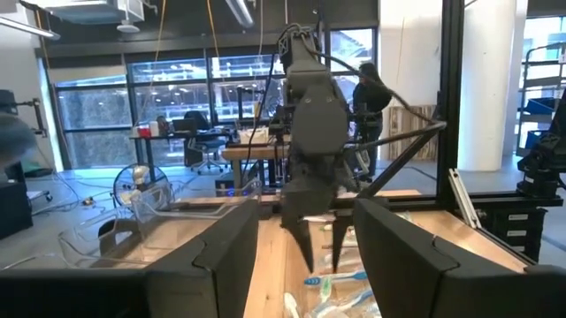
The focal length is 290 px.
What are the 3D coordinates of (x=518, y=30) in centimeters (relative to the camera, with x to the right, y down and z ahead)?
(314.7, -177.0, 381.4)

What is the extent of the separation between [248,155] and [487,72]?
3.518 m

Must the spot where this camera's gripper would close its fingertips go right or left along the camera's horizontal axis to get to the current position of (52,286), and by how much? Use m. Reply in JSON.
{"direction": "left", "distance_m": 0.038}

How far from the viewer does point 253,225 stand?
89 millimetres

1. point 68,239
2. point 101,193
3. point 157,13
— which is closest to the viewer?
point 68,239

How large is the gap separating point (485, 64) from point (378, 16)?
1.664 m

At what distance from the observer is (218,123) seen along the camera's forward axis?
4498 millimetres

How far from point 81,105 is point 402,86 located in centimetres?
513.1

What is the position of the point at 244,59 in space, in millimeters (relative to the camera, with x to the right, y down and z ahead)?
(-613, -1554, 4343)

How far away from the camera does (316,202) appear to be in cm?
32.4

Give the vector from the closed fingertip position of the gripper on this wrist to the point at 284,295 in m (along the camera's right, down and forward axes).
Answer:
(-0.011, 0.180, 0.315)

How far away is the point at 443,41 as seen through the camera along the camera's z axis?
2.178 ft

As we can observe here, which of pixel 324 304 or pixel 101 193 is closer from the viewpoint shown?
pixel 324 304

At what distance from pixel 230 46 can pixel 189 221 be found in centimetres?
410.9

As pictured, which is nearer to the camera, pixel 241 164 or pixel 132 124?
pixel 241 164

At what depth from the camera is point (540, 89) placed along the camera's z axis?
12.377 ft

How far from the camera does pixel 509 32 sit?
11.831 feet

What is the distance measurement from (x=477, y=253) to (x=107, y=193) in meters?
4.317

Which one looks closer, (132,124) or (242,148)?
(242,148)

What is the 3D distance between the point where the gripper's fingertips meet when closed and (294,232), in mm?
299

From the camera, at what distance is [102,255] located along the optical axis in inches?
21.19

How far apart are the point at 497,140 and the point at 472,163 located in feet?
1.389

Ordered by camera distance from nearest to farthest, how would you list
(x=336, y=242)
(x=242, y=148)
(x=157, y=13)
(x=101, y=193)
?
1. (x=336, y=242)
2. (x=242, y=148)
3. (x=101, y=193)
4. (x=157, y=13)

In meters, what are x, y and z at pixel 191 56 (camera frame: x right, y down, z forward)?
(-1.433, -1.624, 4.377)

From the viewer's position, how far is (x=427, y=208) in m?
0.728

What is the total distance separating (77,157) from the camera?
4.674 metres

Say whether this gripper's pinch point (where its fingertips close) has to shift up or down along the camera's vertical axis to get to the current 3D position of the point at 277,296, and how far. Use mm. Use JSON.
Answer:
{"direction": "down", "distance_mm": 181}
